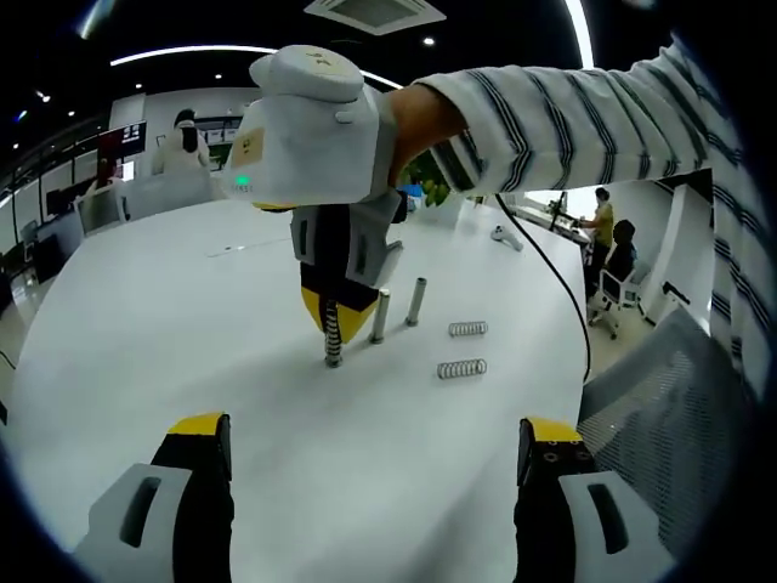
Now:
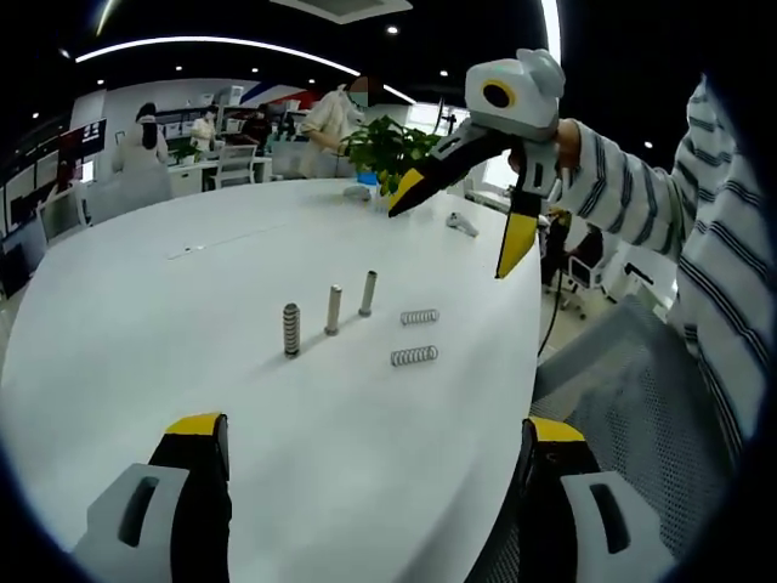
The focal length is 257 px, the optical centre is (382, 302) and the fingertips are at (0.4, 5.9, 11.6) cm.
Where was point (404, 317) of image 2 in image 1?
[453, 328]
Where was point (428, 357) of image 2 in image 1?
[477, 371]
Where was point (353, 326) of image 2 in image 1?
[399, 335]
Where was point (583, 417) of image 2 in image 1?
[628, 439]
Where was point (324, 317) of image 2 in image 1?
[370, 324]
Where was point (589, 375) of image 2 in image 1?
[636, 396]
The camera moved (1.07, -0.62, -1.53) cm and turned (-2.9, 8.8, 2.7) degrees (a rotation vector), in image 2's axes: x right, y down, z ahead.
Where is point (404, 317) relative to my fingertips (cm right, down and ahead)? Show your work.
In image 1: (453, 328)
Lens distortion: small
With the camera's turn undone = (453, 328) rotated by (2.9, -8.8, -2.7) degrees = (413, 312)
Shift in x = 413 - 404 = 9 px, too small to triangulate
Depth: about 32.2 cm
Right of the camera = (x - centre x) * depth / focal length = (404 - 382) * 32.2 / 257 = 2.8 cm
Down from the camera = (y - centre y) * depth / focal length = (317 - 302) * 32.2 / 257 = 1.9 cm
Offset = (right, down, depth) - fingertips = (2.8, 1.9, 32.2) - (0.4, 5.9, 11.6) = (2.4, -4.0, 20.6) cm
Would the fingertips close on that exact spot? no
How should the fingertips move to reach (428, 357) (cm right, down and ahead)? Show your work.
In image 1: (477, 371)
Lens distortion: small
With the camera's turn undone = (477, 371) rotated by (2.9, -8.8, -2.7) degrees = (436, 351)
Shift in x = 436 - 428 = 8 px, too small to triangulate
Depth: about 27.5 cm
Right of the camera: about 5.1 cm
Down from the camera: about 6.1 cm
Offset = (right, down, depth) - fingertips = (5.1, 6.1, 27.5) - (0.4, 5.9, 11.6) = (4.7, 0.2, 15.9) cm
Would the fingertips close on that exact spot? no
